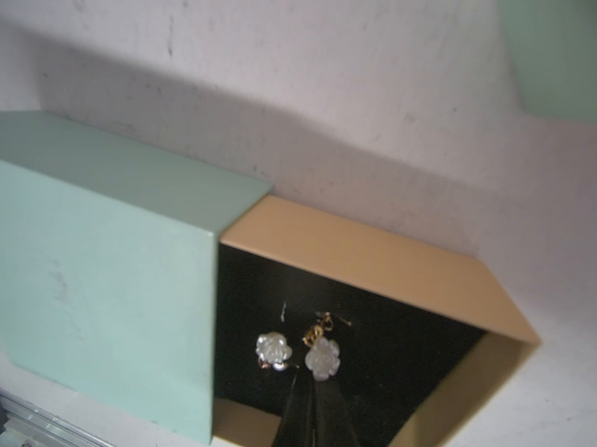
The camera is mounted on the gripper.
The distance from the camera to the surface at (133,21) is 7 cm.
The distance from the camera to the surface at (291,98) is 7 cm.
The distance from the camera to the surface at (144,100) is 8 cm.
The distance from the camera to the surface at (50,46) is 8 cm.
